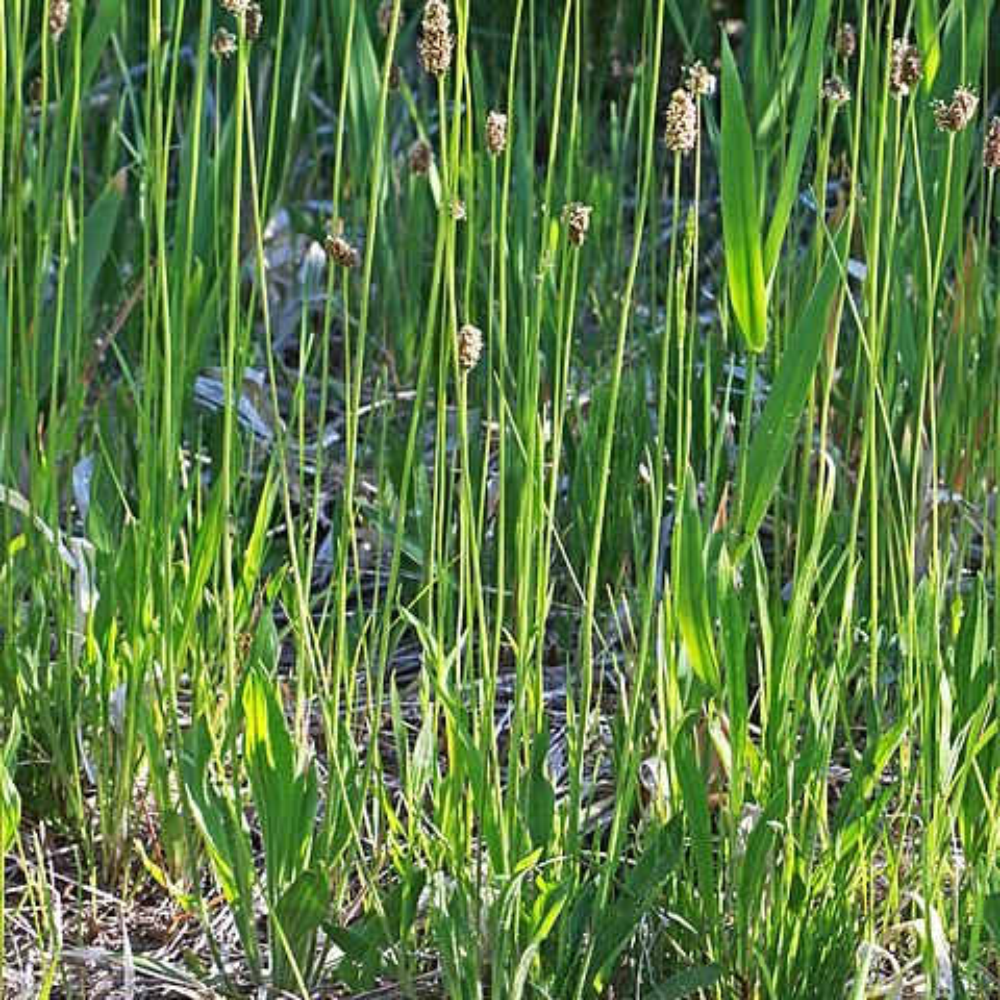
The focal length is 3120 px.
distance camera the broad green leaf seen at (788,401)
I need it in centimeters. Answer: approximately 121.5 centimeters
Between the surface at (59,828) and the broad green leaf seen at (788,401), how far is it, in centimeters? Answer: approximately 36.6 centimeters
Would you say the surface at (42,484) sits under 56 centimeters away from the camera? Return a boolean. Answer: false
